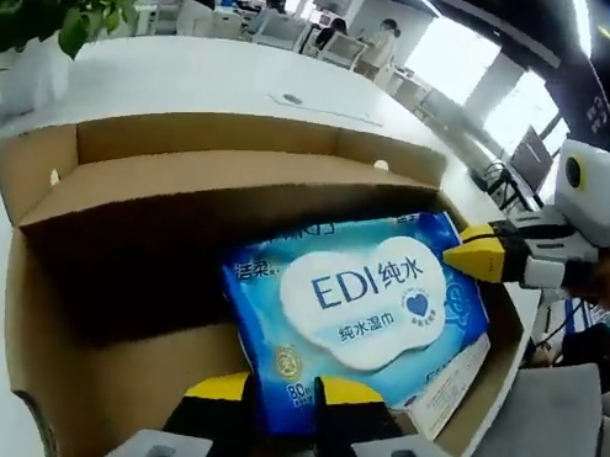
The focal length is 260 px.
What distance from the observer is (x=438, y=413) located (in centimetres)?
10.0

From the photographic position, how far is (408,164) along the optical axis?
0.249 metres

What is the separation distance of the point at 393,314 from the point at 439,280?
1.89 inches

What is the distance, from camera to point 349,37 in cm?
224.2

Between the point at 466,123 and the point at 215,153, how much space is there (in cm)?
468.6

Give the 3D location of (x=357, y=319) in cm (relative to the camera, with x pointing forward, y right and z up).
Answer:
(12.1, 2.7, -4.5)

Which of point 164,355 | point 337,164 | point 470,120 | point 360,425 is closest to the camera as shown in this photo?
point 360,425

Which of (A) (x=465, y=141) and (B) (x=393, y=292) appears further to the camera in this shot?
(A) (x=465, y=141)

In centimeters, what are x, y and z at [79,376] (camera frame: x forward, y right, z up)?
(8.0, -11.8, -7.4)

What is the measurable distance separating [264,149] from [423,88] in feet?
15.571

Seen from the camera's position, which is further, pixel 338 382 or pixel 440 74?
pixel 440 74

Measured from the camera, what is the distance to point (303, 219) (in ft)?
0.496

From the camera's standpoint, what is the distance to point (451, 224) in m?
0.177

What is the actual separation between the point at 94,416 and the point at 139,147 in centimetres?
21.1

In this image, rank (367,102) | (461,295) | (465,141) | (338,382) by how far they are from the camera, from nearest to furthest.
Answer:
(338,382)
(461,295)
(367,102)
(465,141)

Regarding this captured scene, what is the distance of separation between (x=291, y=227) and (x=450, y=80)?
5.142 meters

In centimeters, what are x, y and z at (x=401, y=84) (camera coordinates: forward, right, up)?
(392.7, 174.3, 261.5)

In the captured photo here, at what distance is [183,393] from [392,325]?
12.4 cm

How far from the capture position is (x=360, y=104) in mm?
643

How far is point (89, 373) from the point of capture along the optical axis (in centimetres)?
9.0

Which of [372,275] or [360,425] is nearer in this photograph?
[360,425]

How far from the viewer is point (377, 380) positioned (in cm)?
10.8

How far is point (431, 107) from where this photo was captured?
370.7 centimetres
